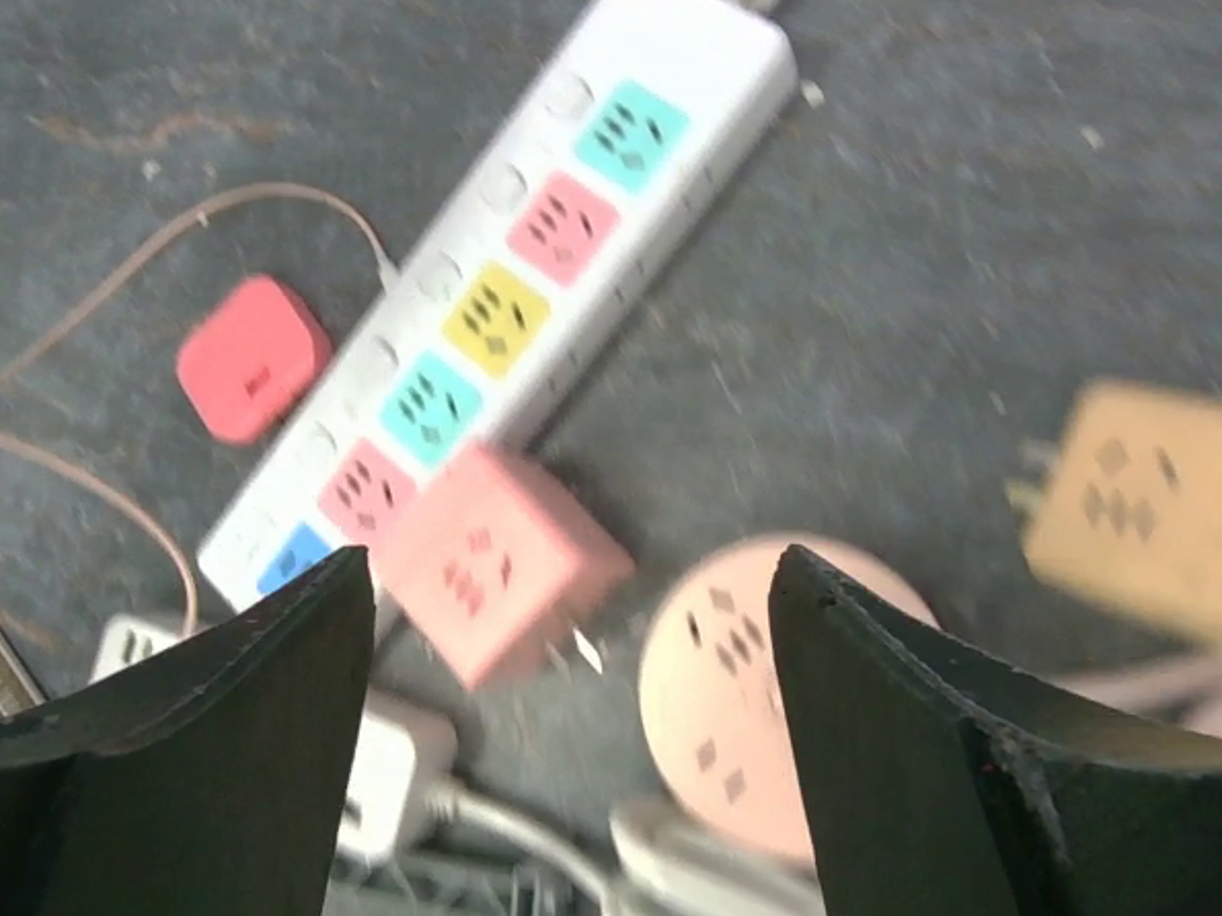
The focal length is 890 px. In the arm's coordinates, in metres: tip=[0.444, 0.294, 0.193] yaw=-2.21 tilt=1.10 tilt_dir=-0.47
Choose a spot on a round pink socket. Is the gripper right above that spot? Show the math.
Round pink socket: at (709, 684)
Where the gripper would land: (722, 594)
Error right in the picture: about -0.005 m
Error up in the picture: about -0.029 m
Picture right, in the arm's axes = (cos(yaw), sin(yaw)) = (cos(-2.21), sin(-2.21)) = (-0.597, -0.803)
Picture up, in the arm's axes = (-sin(yaw), cos(yaw)) = (0.803, -0.597)
Move = error right * picture right + error up * picture up = -0.005 * (-0.597, -0.803) + (-0.029) * (0.803, -0.597) = (-0.020, 0.021) m
Goal = tip + move = (0.444, 0.294) + (-0.020, 0.021) = (0.424, 0.315) m
Distance to move = sqrt((-0.020)^2 + 0.021^2) = 0.029 m
Lined up (within 0.02 m)? 0.029 >= 0.02, so no
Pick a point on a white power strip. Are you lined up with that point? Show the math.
White power strip: at (660, 91)
Where the gripper would land: (722, 594)
Error right in the picture: about -0.015 m
Error up in the picture: about 0.182 m
Picture right, in the arm's axes = (cos(yaw), sin(yaw)) = (cos(-2.21), sin(-2.21)) = (-0.597, -0.803)
Picture up, in the arm's axes = (-sin(yaw), cos(yaw)) = (0.803, -0.597)
Move = error right * picture right + error up * picture up = -0.015 * (-0.597, -0.803) + 0.182 * (0.803, -0.597) = (0.155, -0.097) m
Goal = tip + move = (0.444, 0.294) + (0.155, -0.097) = (0.599, 0.197) m
Distance to move = sqrt(0.155^2 + (-0.097)^2) = 0.183 m
Lined up (within 0.02 m)? 0.183 >= 0.02, so no
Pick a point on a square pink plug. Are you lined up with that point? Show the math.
Square pink plug: at (255, 356)
Where the gripper would land: (722, 594)
Error right in the picture: about -0.202 m
Error up in the picture: about 0.106 m
Picture right, in the arm's axes = (cos(yaw), sin(yaw)) = (cos(-2.21), sin(-2.21)) = (-0.597, -0.803)
Picture up, in the arm's axes = (-sin(yaw), cos(yaw)) = (0.803, -0.597)
Move = error right * picture right + error up * picture up = -0.202 * (-0.597, -0.803) + 0.106 * (0.803, -0.597) = (0.206, 0.099) m
Goal = tip + move = (0.444, 0.294) + (0.206, 0.099) = (0.650, 0.393) m
Distance to move = sqrt(0.206^2 + 0.099^2) = 0.229 m
Lined up (within 0.02 m)? 0.229 >= 0.02, so no
